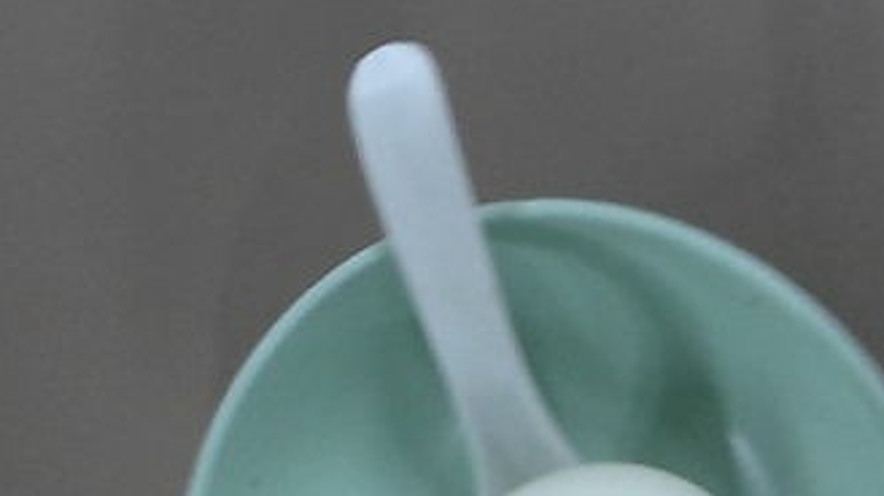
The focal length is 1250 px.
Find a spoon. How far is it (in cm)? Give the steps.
Location: (478, 365)
Opposite edges: (408, 284), (489, 255)
Size in the image = sqrt((489 - 408)^2 + (284 - 255)^2) = 86 px
True size ≈ 1.6 cm
Depth = focal length * true size / size in the image = 1250 * 1.6 / 86 = 23.3 cm
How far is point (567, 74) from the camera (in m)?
0.28
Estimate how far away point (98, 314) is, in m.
0.30
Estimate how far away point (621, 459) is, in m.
0.25
